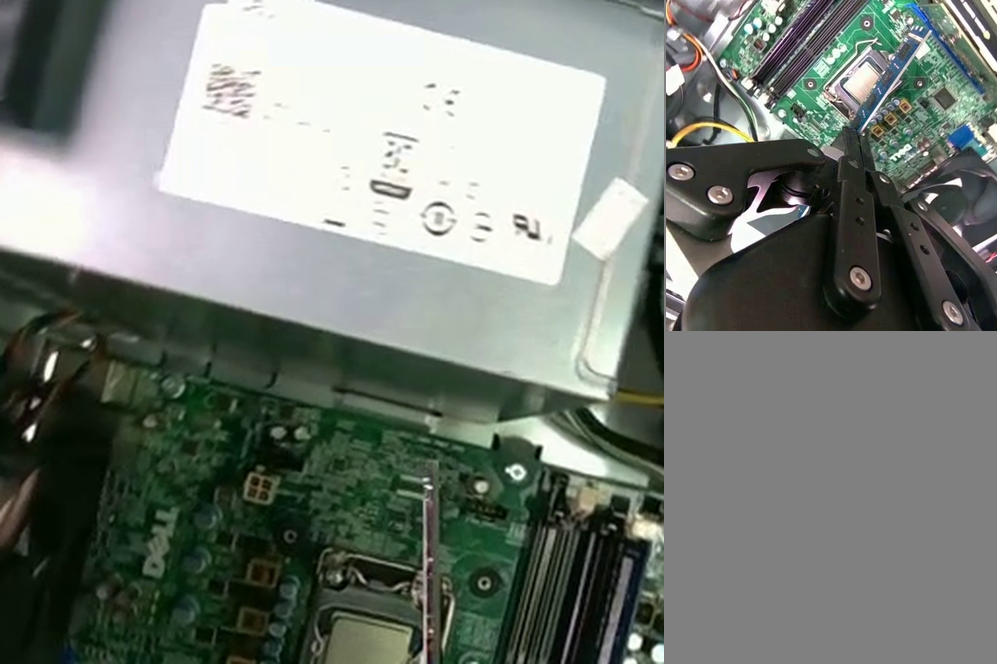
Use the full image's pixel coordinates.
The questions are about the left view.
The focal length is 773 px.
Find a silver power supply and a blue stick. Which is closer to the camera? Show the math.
Silver power supply: at (356, 167), depth ≈ 14.8 cm
Blue stick: at (620, 624), depth ≈ 27.3 cm
Compare the depths: 14.8 < 27.3
Closer to the camera: silver power supply
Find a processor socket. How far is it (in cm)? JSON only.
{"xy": [363, 660], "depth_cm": 28.4}
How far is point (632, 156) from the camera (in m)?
0.150
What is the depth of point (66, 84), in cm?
14.6
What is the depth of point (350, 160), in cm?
14.8
